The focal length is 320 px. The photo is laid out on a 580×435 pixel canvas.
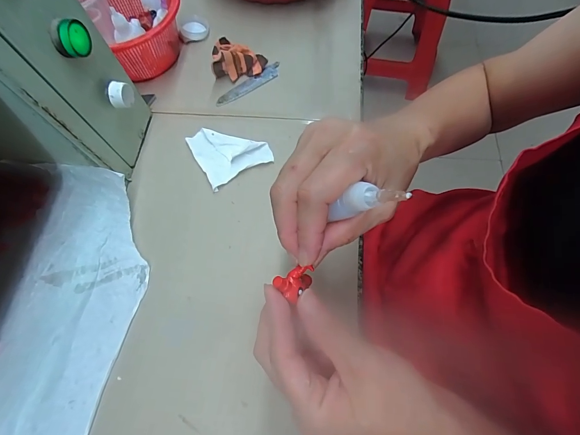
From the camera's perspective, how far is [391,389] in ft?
0.594

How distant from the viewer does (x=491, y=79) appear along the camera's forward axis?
1.044 ft

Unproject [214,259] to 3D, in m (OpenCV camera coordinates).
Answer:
(-0.082, 0.045, 0.345)

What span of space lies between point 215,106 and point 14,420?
0.375m

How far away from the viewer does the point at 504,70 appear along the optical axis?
0.305 m

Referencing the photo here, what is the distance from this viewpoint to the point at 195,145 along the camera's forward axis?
1.274 ft

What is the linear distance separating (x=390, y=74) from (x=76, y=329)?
125.1 cm

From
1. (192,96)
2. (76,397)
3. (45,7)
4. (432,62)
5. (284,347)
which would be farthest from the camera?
(432,62)

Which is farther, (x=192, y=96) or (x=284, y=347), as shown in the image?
(x=192, y=96)

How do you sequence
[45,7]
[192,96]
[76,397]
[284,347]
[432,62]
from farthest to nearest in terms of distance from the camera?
[432,62], [192,96], [76,397], [45,7], [284,347]

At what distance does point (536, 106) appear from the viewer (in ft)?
0.999

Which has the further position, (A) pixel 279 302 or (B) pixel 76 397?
(B) pixel 76 397

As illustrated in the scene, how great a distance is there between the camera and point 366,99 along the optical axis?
1.217 metres

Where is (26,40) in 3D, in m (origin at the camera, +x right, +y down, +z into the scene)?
(-0.194, -0.130, 0.236)

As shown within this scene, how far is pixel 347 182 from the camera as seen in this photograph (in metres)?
0.173

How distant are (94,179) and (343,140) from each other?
290 millimetres

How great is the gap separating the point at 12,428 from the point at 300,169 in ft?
1.071

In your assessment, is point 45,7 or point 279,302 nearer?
point 279,302

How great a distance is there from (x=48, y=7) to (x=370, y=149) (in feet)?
0.902

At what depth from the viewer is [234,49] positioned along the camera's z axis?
41.5cm

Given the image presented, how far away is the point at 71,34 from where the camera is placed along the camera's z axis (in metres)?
0.260

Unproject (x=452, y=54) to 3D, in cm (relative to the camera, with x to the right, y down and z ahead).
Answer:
(60.4, -60.4, 118.9)

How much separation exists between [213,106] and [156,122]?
0.246ft
